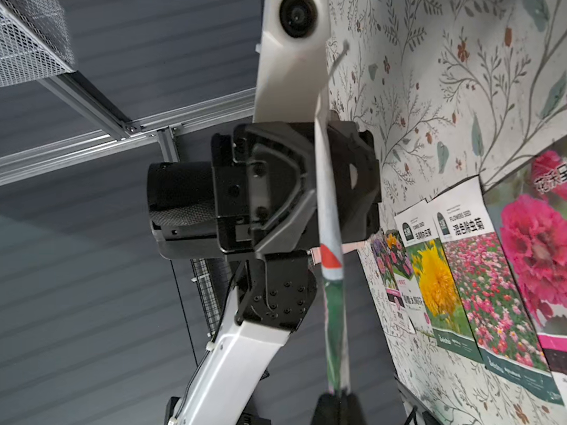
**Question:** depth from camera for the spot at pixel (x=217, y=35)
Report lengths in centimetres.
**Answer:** Maybe 70.8 centimetres.

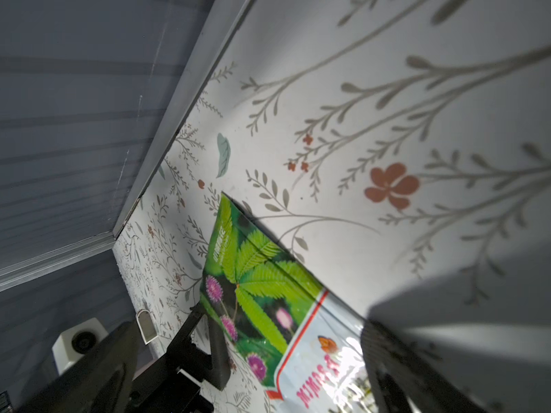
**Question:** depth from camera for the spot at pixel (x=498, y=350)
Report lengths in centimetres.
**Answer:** Maybe 7.1 centimetres.

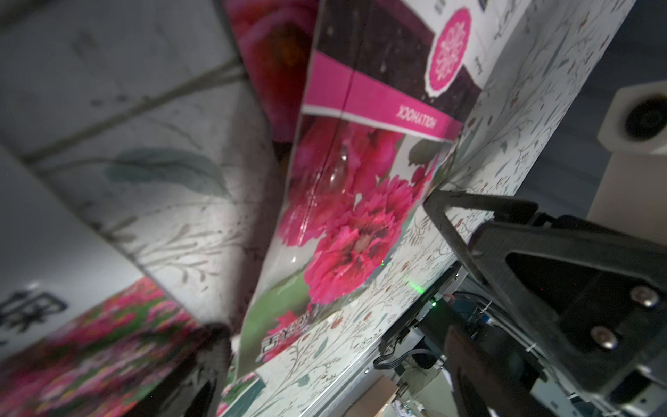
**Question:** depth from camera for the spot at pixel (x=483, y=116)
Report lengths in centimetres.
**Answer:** Maybe 15.1 centimetres.

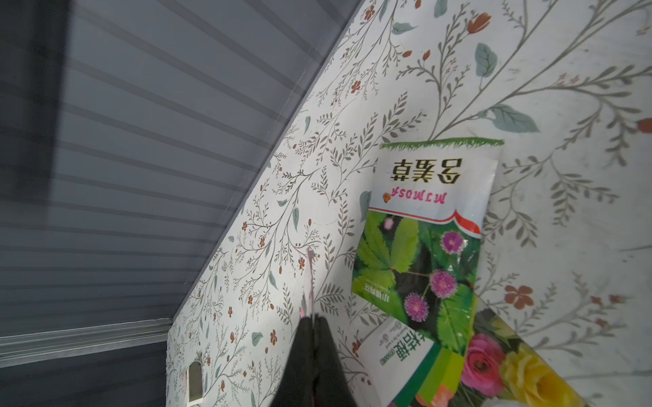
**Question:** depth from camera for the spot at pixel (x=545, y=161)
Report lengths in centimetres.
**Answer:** Maybe 15.0 centimetres.

